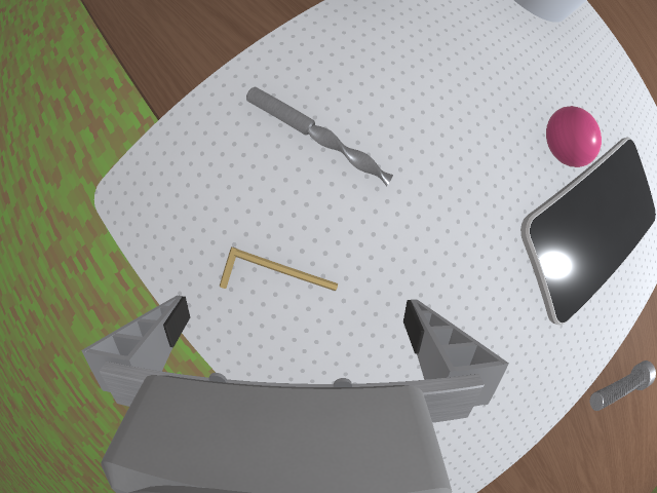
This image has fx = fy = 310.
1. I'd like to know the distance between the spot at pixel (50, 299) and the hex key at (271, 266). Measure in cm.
About 130.2 centimeters.
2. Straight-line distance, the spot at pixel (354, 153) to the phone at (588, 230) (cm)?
About 16.1 centimeters.
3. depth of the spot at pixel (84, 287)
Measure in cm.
About 87.9 centimeters.
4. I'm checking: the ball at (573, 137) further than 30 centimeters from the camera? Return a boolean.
False
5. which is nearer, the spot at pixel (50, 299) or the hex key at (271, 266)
The hex key at (271, 266).
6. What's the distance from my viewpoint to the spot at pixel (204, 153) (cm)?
About 15.0 centimeters.
